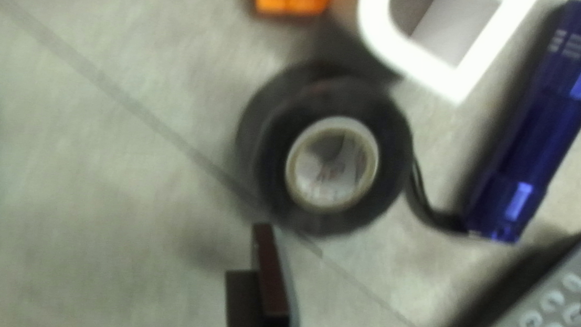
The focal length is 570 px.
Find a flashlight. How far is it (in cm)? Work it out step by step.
Pixel: (553, 120)
Edges: (516, 104), (574, 138)
Size in the image = √((574 − 516)² + (138 − 104)²) = 67 px
Physical size ≈ 2.4 cm
Distance from the camera = focal length × physical size ÷ size in the image = 570 × 2.4 ÷ 67 = 20.4 cm
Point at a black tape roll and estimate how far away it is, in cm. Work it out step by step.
Pixel: (391, 168)
Edges: (266, 203), (410, 130)
Size in the image = √((410 − 266)² + (203 − 130)²) = 161 px
Physical size ≈ 5.4 cm
Distance from the camera = focal length × physical size ÷ size in the image = 570 × 5.4 ÷ 161 = 19.1 cm
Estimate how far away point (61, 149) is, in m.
0.214
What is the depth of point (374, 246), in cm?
24.8
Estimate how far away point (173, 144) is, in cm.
21.7
